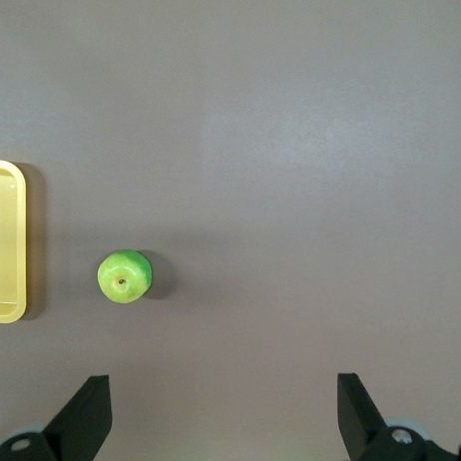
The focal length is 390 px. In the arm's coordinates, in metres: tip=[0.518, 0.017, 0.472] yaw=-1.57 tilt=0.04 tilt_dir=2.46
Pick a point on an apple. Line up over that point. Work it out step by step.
Apple: at (125, 276)
Where the gripper would land: (247, 234)
Offset right in the picture: about -0.183 m
Offset up in the picture: about -0.053 m
Picture right, in the arm's axes = (cos(yaw), sin(yaw)) = (cos(-1.57), sin(-1.57)) = (0.001, -1.000)
Picture up, in the arm's axes = (-sin(yaw), cos(yaw)) = (1.000, 0.001)
Move = offset right * picture right + offset up * picture up = -0.183 * (0.001, -1.000) + (-0.053) * (1.000, 0.001) = (-0.053, 0.183) m
Target = tip + move = (0.518, 0.017) + (-0.053, 0.183) = (0.465, 0.200) m
Distance to move = sqrt((-0.053)^2 + 0.183^2) = 0.191 m
Lined up already (within 0.02 m)? 0.191 >= 0.02, so no
